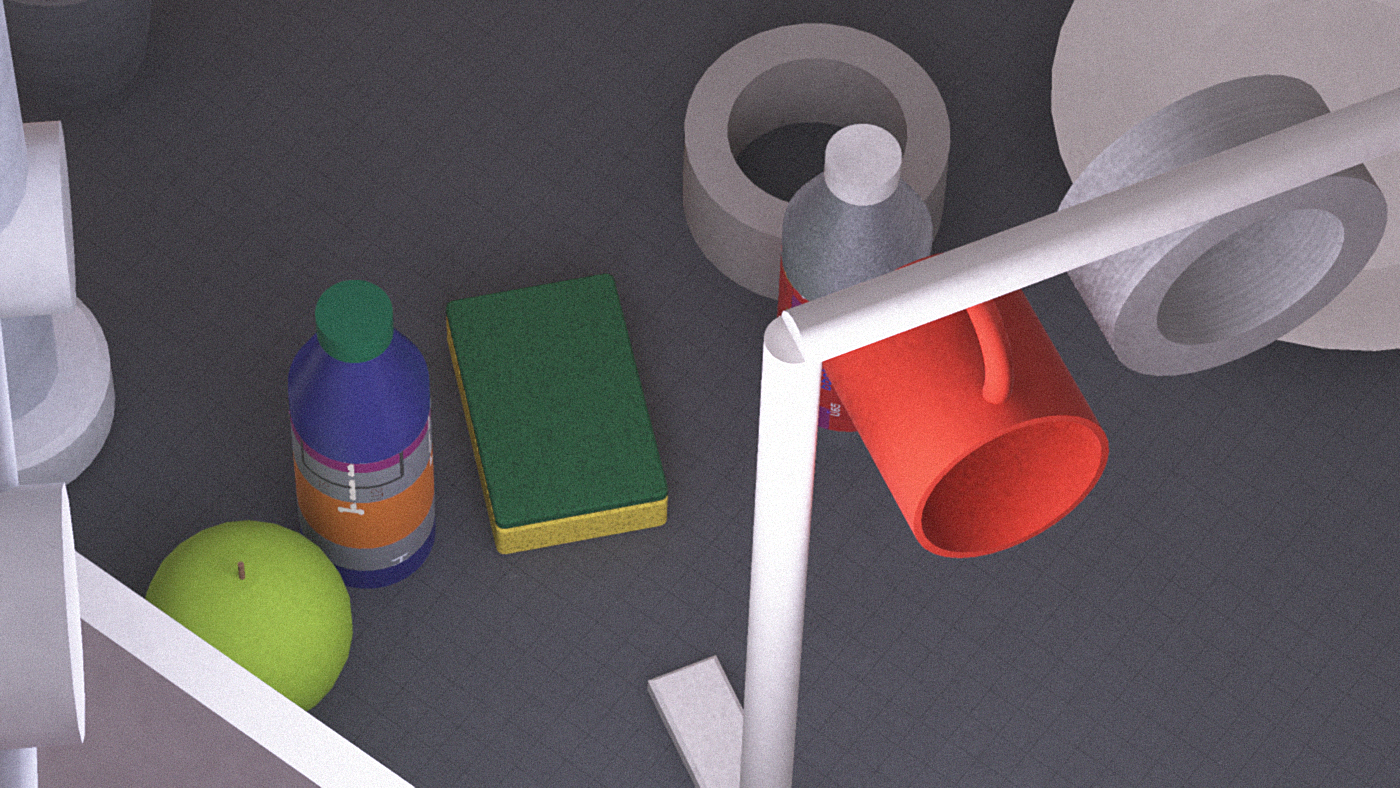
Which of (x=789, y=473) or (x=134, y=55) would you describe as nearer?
(x=789, y=473)

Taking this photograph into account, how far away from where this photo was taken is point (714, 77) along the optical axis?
7.570ft

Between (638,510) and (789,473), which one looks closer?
(789,473)

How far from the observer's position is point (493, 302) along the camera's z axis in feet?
7.449

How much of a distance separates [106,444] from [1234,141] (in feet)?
1.857

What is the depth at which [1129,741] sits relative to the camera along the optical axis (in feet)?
7.213

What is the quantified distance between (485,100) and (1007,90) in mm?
227

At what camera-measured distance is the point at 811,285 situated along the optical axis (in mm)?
2171

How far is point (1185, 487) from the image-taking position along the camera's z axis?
89.04 inches

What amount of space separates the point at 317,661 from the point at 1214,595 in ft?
1.224

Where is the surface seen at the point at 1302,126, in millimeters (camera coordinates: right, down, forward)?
(209, -93, 1891)

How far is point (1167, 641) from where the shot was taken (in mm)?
2223

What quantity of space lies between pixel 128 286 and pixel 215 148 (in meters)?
0.078

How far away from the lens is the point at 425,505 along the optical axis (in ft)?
7.224

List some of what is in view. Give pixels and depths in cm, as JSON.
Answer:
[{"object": "sponge", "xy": [556, 413], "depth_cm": 224.2}, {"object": "mug", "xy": [974, 425], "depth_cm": 189.2}]

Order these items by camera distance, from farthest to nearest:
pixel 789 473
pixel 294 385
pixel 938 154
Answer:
pixel 938 154 → pixel 294 385 → pixel 789 473

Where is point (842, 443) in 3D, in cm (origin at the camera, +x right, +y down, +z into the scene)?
(5.9, 2.1, 226.3)

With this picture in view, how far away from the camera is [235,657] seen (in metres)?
2.135
